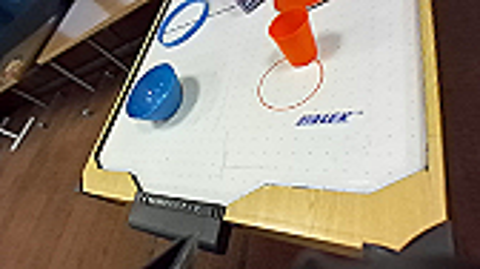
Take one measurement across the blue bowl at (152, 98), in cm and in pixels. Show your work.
Actual size ~ 13.9 cm
Endpoints: (137, 115), (175, 76)
Size in the image = sqrt((175 - 137)**2 + (115 - 76)**2) = 54 px
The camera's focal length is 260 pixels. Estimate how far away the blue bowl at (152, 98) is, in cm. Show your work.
Distance = focal length * actual size / size in the image = 260 * 13.9 / 54 = 66.9 cm
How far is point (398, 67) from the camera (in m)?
0.376
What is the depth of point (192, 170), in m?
0.499
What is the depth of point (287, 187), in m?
0.372
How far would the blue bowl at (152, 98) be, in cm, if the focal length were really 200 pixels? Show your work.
Distance = focal length * actual size / size in the image = 200 * 13.9 / 54 = 51.5 cm
